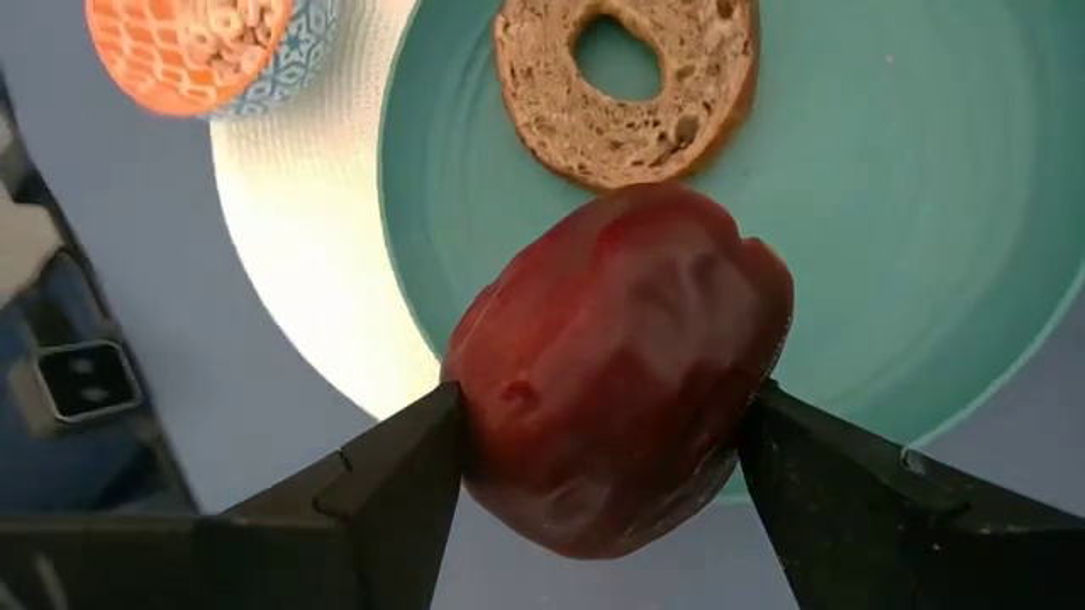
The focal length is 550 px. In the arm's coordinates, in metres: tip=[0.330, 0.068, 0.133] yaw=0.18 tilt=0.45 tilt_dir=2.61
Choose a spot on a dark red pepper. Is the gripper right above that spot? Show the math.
Dark red pepper: at (619, 366)
Going straight down, the gripper lands at: (597, 399)
Gap right in the image ≈ 0.009 m
Gap up in the image ≈ 0.011 m
Image right, in the arm's axes = (cos(yaw), sin(yaw)) = (cos(0.18), sin(0.18)) = (0.984, 0.179)
Image up, in the arm's axes = (-sin(yaw), cos(yaw)) = (-0.179, 0.984)
Move = gap right * image right + gap up * image up = 0.009 * (0.984, 0.179) + 0.011 * (-0.179, 0.984) = (0.007, 0.012) m
Target = tip + move = (0.330, 0.068) + (0.007, 0.012) = (0.337, 0.080) m
Length of the move = sqrt(0.007^2 + 0.012^2) = 0.014 m
Lined up (within 0.02 m)? 0.014 < 0.02, so yes
